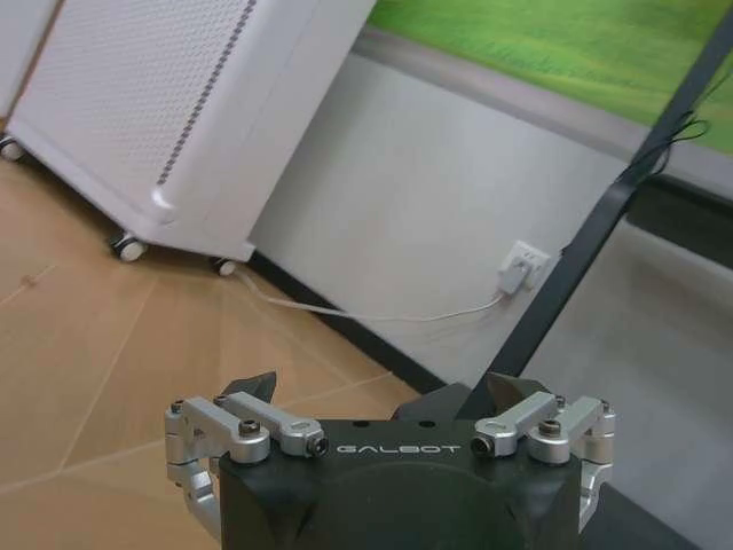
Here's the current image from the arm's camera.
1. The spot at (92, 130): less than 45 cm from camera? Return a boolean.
False
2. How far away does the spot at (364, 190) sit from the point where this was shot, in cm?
120.4 cm
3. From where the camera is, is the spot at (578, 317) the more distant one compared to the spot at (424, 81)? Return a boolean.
False
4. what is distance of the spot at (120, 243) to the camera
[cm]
83.2 cm
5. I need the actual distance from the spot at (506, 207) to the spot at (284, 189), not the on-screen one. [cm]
62.7 cm
